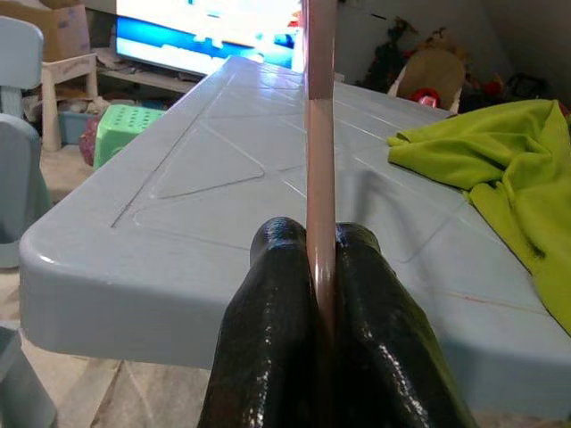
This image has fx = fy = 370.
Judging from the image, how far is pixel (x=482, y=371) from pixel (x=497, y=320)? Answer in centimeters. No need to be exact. About 3 cm
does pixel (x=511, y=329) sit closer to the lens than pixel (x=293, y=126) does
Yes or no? Yes
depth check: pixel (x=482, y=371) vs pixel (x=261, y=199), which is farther Pixel (x=261, y=199)
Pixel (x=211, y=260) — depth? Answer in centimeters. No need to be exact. About 14 cm
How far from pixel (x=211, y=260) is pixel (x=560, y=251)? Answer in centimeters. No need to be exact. About 22 cm
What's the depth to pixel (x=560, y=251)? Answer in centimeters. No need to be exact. About 22 cm
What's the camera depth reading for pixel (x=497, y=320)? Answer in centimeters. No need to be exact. About 16 cm
